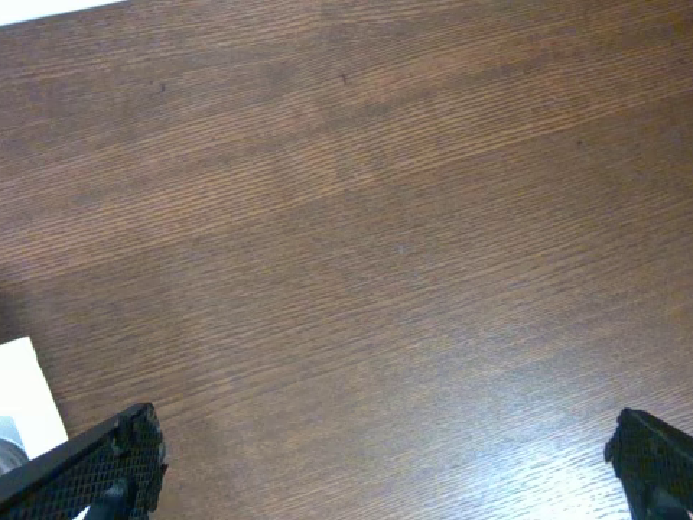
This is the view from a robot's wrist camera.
How far is the spot at pixel (334, 436) from me, looking through this camera, in centimeters? Leave out the unit. 29.1
Tell me how far into the scene the spot at pixel (609, 409) sits, measured from the camera. Report lengths in centimeters. Leave out the unit. 30.1
What's the depth to the spot at pixel (257, 431), in centimeters? Leave out the unit. 28.8
The spot at pixel (672, 220): less than 60 centimeters from camera? Yes.
Work out how far the spot at pixel (581, 247) is from the camera's viewpoint. Report lengths in centimeters. Leave out the unit. 30.6
Where along the depth axis is the spot at pixel (612, 210), counting from the camera, in centimeters? Leave out the unit. 30.8
What is the distance between the spot at pixel (276, 224) and the spot at pixel (257, 431), measured point to point, in centimeters? Leave out the unit. 12.6
